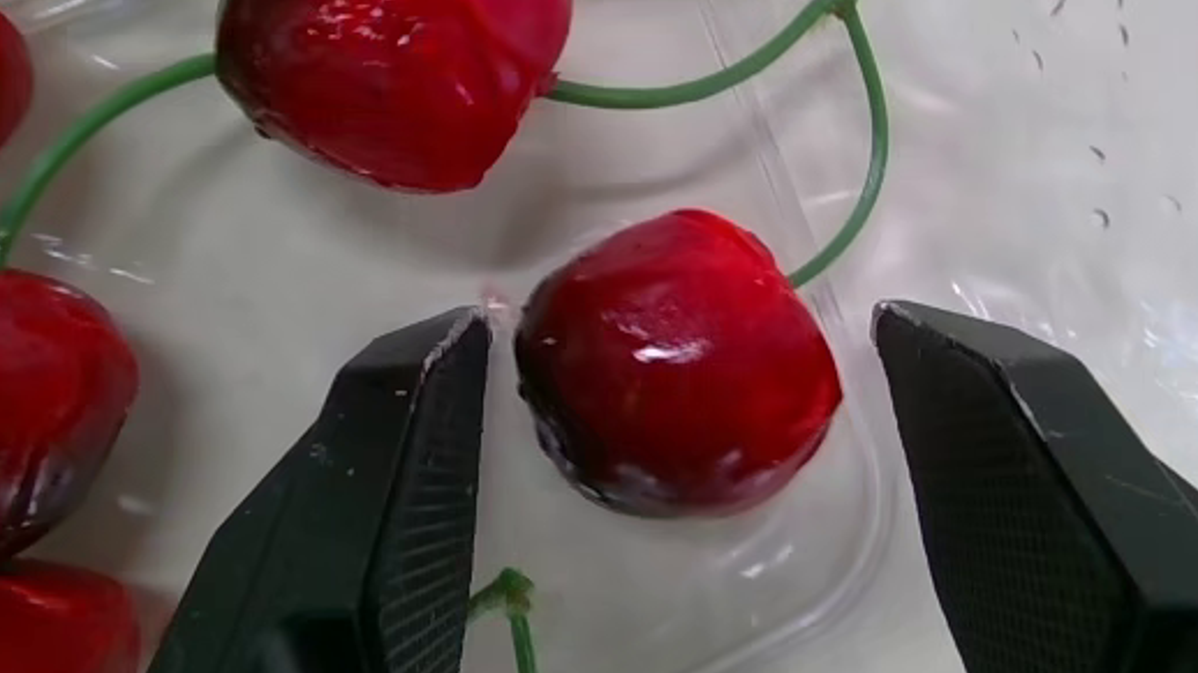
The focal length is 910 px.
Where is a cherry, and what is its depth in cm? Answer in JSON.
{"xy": [674, 359], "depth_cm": 8.5}
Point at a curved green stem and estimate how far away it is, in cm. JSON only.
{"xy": [507, 593], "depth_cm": 10.1}
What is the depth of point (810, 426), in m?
0.088
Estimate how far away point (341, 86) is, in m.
0.080
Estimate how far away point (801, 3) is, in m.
0.108
